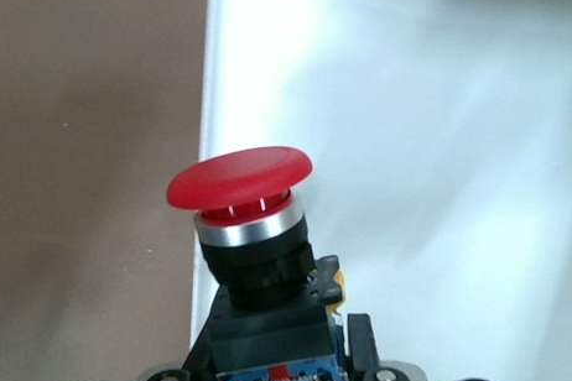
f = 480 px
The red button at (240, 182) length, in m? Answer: 0.039 m
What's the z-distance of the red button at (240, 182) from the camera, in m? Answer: 0.126 m
